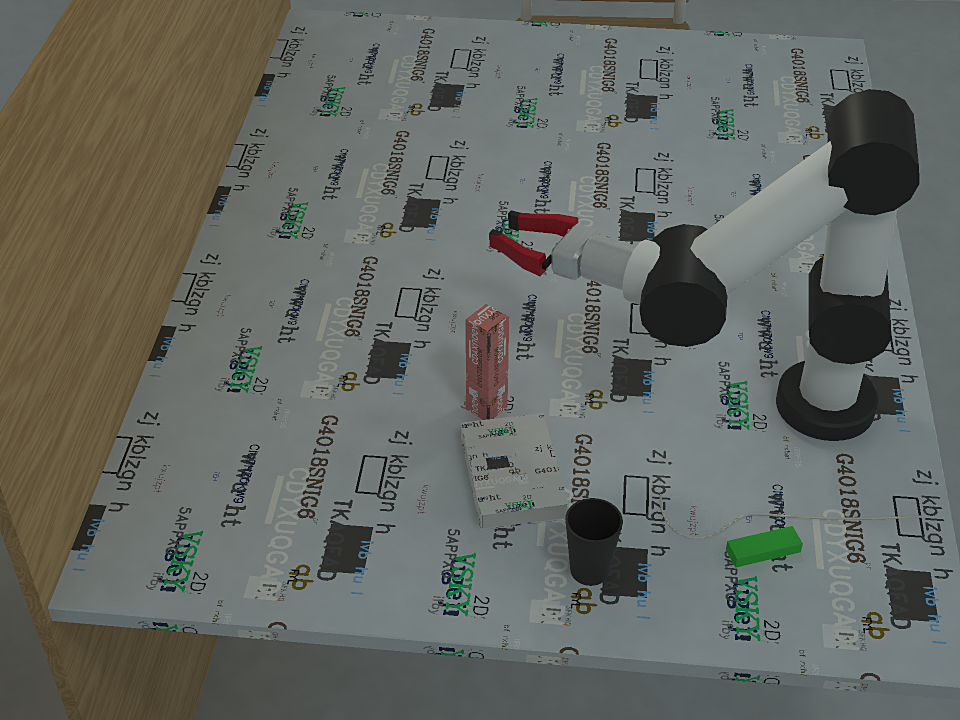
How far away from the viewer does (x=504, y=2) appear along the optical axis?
176.42 inches

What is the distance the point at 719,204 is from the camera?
7.966ft

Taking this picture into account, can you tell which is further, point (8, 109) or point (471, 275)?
point (471, 275)

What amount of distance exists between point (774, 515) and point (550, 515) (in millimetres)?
306

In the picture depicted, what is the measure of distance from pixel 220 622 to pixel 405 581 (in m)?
0.242

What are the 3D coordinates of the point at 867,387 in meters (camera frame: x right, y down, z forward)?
(0.566, 0.040, 2.047)

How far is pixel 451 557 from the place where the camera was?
186.2 cm

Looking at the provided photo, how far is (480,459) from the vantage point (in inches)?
76.68

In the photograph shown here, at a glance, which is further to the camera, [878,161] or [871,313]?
[871,313]

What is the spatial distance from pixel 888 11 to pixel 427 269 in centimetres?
272.2

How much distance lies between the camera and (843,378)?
1.967 metres

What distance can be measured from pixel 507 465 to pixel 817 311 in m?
0.470

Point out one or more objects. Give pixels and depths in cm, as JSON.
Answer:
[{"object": "box", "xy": [487, 362], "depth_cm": 196.1}]

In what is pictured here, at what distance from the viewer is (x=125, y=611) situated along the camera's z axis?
70.76 inches

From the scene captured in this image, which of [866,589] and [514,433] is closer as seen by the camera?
[866,589]

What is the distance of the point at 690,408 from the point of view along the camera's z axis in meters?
2.065

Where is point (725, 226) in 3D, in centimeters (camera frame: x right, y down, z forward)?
(31.1, -16.9, 177.7)

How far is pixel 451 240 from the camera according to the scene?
7.725 feet
